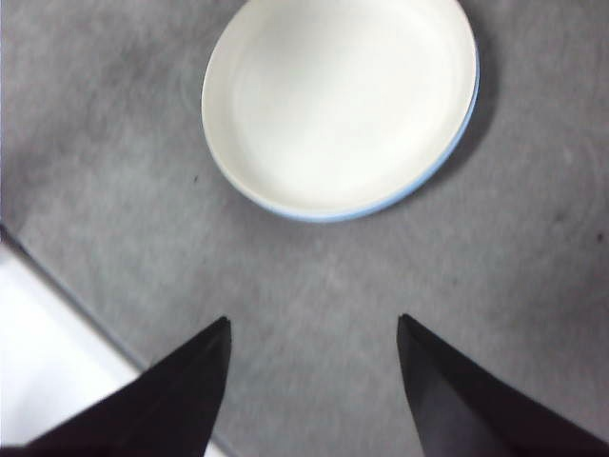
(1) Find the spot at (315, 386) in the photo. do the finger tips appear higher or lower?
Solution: higher
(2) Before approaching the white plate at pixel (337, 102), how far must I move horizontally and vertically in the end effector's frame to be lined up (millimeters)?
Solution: 19 millimetres right, then 42 millimetres up
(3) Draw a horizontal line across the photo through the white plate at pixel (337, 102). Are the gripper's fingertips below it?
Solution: yes
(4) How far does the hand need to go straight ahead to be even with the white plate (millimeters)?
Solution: 241 millimetres
